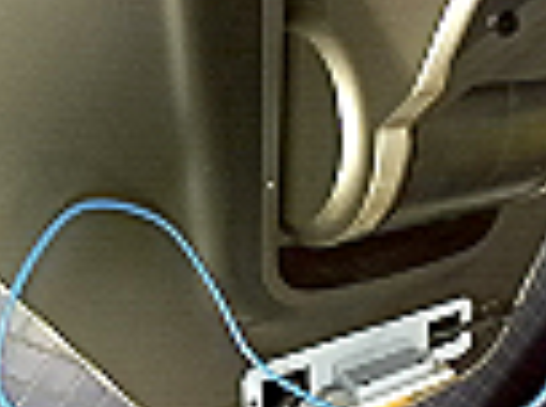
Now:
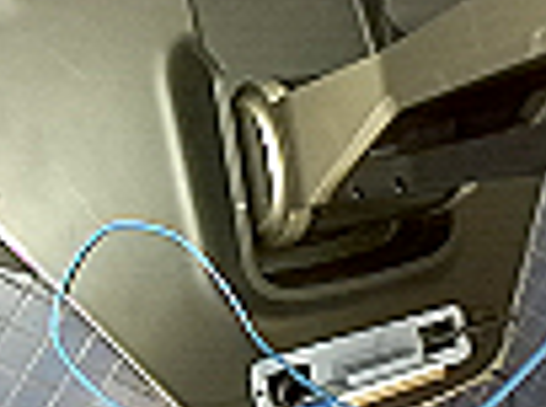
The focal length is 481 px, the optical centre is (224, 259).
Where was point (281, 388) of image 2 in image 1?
[277, 399]
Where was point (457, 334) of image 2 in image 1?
[463, 328]
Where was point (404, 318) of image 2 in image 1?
[414, 313]
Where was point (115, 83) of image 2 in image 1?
out of view
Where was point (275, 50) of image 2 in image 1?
out of view
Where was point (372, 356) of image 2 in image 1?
[375, 355]
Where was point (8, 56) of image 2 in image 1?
out of view
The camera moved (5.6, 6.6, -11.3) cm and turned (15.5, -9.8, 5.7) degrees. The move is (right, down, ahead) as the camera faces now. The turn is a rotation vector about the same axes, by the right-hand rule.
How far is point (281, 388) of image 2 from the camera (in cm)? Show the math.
Same point in image 1: (277, 399)
Lens distortion: small
Without the rotation = (277, 399) rotated by (-15.5, 9.8, -5.7) degrees = (399, 554)
Shift in y = 554 − 388 = 166 px
Pixels from centre = 554 − 259 = 295 px
Depth = (focal length × move down − pixels from centre × move ahead) ÷ shift = (481 × 6.6 − 295 × (-11.3)) ÷ 166 = (3174.6 − (-3333.5)) ÷ 166 = 6508.1 ÷ 166 = 39.2 cm
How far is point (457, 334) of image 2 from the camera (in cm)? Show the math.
Same point in image 1: (463, 328)
Lens distortion: small
Without the rotation = (463, 328) rotated by (-15.5, 9.8, -5.7) degrees = (616, 452)
Shift in x = 616 − 457 = 159 px
Pixels from centre = 616 − 224 = 392 px
Depth = (focal length × move right − pixels from centre × move ahead) ÷ shift = (481 × 5.6 − 392 × (-11.3)) ÷ 159 = (2693.6 − (-4429.6)) ÷ 159 = 7123.2 ÷ 159 = 44.8 cm
